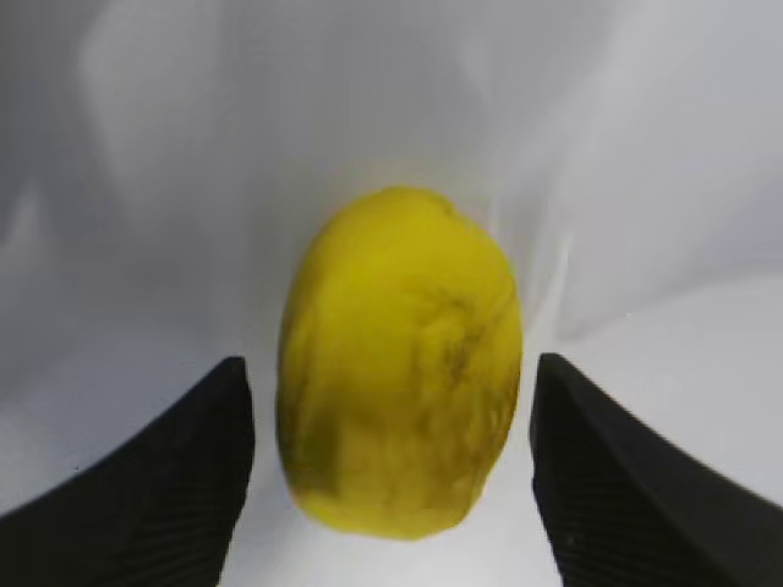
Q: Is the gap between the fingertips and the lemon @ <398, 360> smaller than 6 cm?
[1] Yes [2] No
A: [1] Yes
